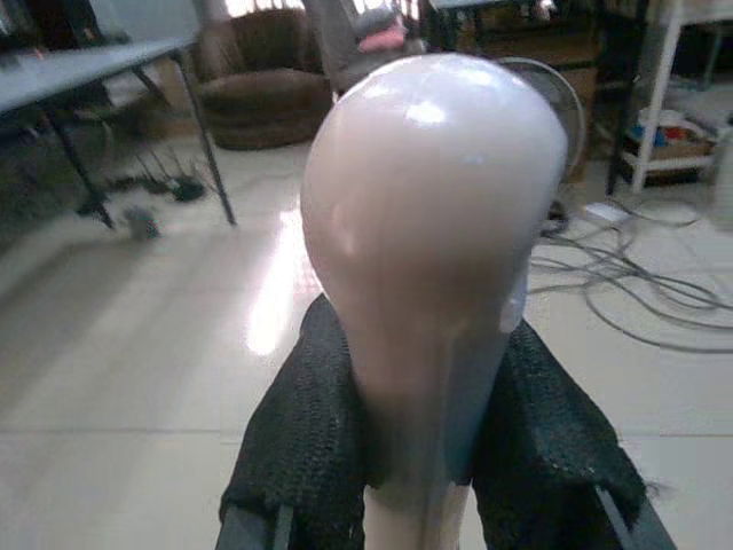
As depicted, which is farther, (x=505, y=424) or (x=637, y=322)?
(x=637, y=322)

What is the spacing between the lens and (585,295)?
116.8cm

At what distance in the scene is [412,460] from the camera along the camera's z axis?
0.067 m

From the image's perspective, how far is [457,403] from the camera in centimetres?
6.0

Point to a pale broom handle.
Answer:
(435,252)

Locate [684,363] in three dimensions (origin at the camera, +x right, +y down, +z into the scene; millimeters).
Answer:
(651, 179, 964)

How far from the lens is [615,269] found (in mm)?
1237

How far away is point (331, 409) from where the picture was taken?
6.2 centimetres

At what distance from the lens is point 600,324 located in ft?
3.544

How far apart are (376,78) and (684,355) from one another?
3.769 ft

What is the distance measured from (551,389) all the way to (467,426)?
0.042 feet

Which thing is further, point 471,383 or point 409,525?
point 409,525

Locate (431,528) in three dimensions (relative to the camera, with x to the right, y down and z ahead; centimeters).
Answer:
(1.1, 4.6, 8.4)

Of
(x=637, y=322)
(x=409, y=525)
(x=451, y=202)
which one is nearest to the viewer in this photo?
(x=451, y=202)

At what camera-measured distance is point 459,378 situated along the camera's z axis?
0.188 ft

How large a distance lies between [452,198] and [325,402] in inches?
1.23

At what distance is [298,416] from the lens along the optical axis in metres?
0.061
